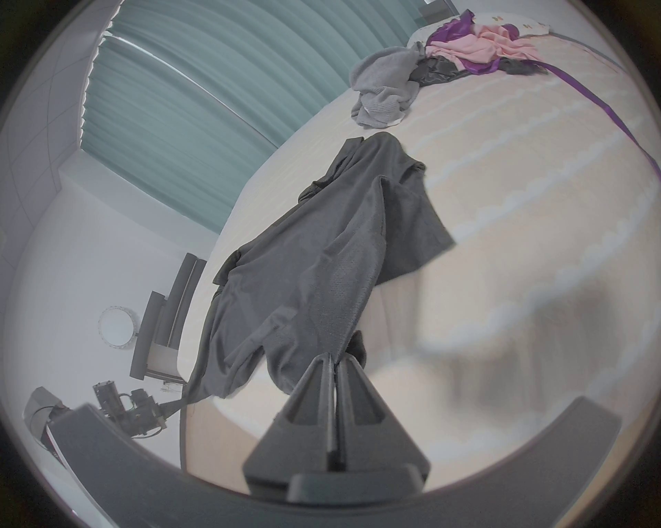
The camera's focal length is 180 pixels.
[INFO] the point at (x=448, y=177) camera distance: 15.4 cm
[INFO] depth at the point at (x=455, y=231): 13.1 cm
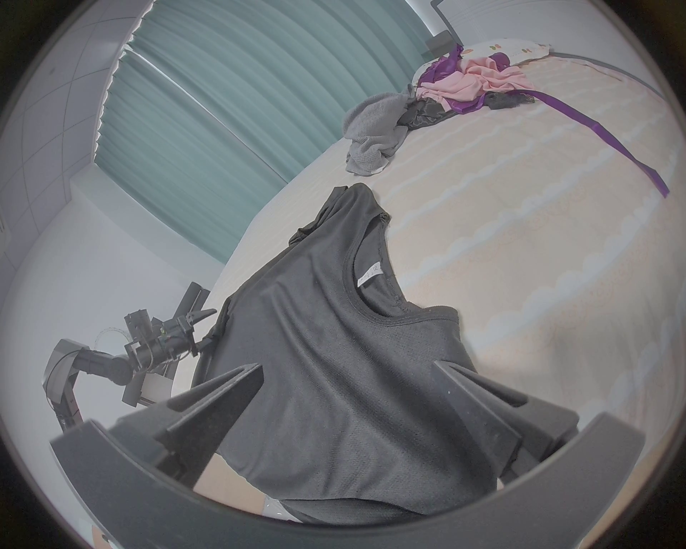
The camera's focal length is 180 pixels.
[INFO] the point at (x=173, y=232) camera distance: 189.8 cm
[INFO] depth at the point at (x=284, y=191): 110.1 cm
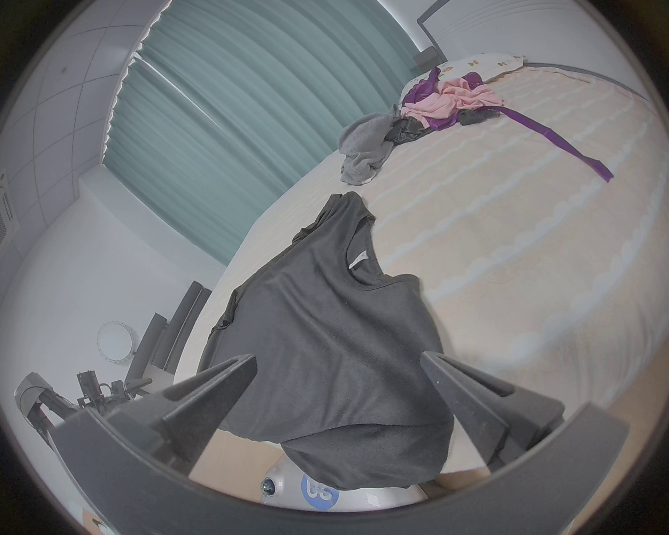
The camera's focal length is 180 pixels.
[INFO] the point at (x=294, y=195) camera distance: 97.1 cm
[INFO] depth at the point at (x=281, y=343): 24.5 cm
